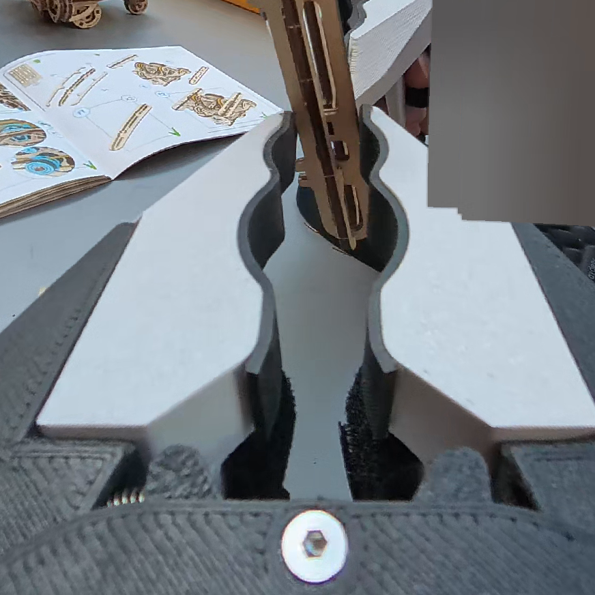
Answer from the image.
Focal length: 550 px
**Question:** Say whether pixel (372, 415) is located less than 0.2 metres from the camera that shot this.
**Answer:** Yes

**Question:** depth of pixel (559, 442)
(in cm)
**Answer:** About 7 centimetres

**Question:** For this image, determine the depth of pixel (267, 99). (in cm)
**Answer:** About 40 centimetres

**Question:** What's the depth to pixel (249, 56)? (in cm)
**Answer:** About 45 centimetres

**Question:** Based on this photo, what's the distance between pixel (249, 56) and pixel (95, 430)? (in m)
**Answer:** About 0.45 metres

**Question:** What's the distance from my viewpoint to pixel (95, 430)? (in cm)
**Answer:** About 7 centimetres

